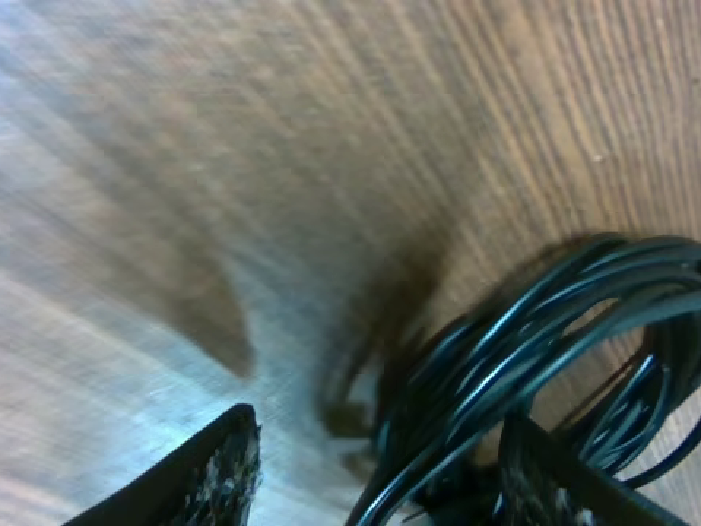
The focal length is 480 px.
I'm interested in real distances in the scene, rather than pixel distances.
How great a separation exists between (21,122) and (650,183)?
13.0cm

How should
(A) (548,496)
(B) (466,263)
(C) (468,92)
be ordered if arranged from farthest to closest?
(B) (466,263) → (C) (468,92) → (A) (548,496)

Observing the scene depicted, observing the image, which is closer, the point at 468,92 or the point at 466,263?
the point at 468,92

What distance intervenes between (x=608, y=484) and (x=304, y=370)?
2.60 inches

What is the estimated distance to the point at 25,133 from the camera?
0.232ft

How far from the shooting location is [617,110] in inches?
3.94

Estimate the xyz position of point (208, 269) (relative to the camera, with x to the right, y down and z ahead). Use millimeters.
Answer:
(-26, 1, 90)

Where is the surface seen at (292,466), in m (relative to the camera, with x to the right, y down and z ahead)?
(-0.015, 0.053, 0.125)

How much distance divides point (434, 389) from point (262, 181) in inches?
2.51

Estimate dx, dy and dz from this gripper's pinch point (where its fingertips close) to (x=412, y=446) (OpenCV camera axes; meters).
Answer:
(0.009, 0.010, 0.017)

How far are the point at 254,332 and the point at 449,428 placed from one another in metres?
0.050

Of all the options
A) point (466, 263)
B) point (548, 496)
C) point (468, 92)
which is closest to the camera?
point (548, 496)

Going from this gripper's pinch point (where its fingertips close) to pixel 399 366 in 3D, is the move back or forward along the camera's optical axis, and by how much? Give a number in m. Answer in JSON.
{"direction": "forward", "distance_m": 0.023}

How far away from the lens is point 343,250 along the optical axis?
0.097 meters

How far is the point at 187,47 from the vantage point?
7.1cm

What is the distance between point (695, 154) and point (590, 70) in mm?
46

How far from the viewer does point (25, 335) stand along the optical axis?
86 millimetres

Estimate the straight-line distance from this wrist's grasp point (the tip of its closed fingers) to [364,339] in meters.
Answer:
0.022

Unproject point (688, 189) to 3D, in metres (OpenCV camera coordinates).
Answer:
(0.091, -0.020, 0.120)

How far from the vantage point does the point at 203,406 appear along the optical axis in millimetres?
106

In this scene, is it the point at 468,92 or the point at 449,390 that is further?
the point at 449,390

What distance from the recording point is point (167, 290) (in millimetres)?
89

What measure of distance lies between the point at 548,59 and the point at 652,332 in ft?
0.314

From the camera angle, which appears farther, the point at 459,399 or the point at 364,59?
the point at 459,399

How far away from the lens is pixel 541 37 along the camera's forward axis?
0.086 metres

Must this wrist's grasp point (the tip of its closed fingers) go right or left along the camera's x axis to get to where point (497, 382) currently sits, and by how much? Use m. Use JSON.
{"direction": "right", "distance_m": 0.028}

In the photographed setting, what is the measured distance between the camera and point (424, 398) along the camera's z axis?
114 millimetres
